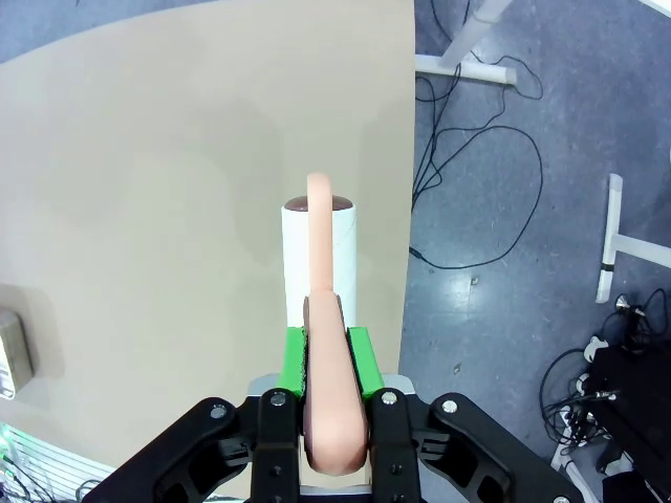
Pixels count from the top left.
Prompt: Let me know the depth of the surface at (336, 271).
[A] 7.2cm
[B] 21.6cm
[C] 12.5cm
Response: B

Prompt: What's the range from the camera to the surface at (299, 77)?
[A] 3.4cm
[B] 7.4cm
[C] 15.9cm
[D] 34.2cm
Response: D

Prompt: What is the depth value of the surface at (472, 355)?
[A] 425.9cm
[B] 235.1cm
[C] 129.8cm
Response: C

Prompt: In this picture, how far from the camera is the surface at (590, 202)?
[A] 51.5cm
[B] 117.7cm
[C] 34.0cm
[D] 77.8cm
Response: B

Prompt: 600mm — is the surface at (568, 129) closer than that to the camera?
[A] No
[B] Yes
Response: A

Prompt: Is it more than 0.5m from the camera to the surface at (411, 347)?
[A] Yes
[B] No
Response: A

